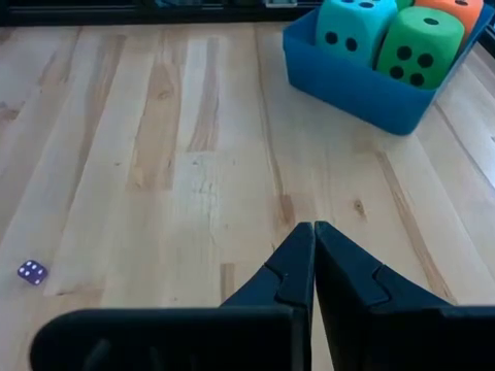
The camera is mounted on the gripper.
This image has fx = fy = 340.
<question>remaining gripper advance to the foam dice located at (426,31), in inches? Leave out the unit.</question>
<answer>11.9</answer>
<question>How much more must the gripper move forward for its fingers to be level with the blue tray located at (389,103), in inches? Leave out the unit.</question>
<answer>10.3</answer>
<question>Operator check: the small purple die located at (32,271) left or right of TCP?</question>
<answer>left</answer>
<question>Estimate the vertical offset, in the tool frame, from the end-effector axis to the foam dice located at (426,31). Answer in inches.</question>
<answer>up by 3.3</answer>
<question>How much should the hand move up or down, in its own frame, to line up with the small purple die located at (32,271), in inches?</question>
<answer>down by 3.6</answer>
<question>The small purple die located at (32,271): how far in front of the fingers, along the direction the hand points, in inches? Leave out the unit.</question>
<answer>4.5</answer>
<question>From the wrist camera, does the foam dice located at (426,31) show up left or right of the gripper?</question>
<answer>right</answer>
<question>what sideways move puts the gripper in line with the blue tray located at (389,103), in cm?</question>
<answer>right by 9.5</answer>
